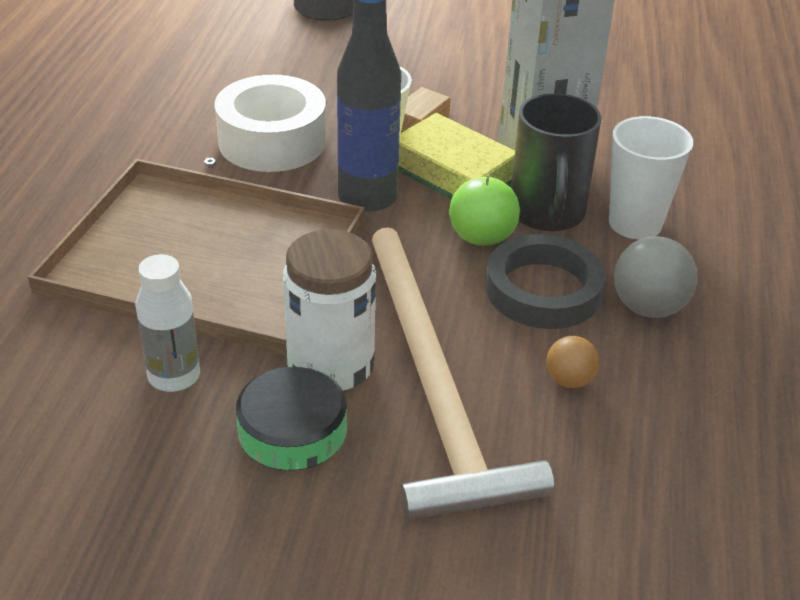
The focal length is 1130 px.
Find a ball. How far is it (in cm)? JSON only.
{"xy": [655, 277], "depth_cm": 95.8}
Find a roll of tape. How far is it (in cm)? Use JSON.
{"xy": [542, 306], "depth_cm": 97.6}
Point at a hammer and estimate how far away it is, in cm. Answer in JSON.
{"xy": [448, 412], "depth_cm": 87.6}
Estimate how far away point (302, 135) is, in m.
1.150
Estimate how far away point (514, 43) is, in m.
1.120
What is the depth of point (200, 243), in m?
1.064
